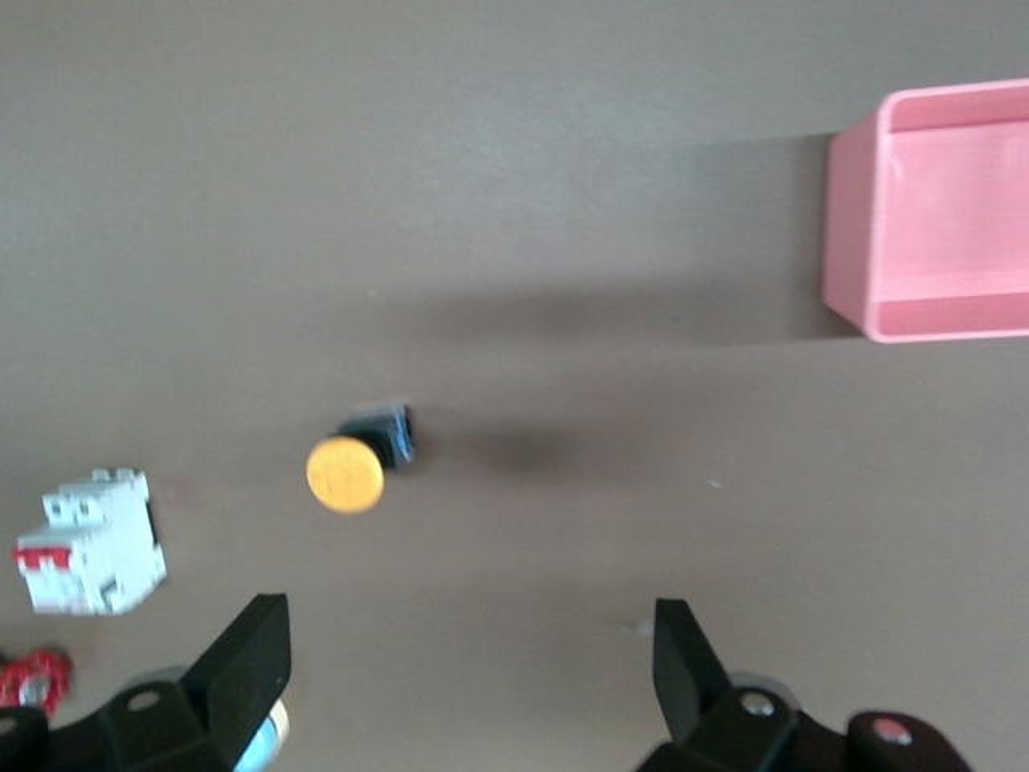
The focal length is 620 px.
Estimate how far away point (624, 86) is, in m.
0.332
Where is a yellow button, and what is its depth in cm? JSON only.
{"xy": [344, 470], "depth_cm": 31.1}
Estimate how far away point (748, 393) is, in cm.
36.9
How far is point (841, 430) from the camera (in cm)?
37.1
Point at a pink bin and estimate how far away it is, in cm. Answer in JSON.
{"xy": [926, 208], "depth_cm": 33.6}
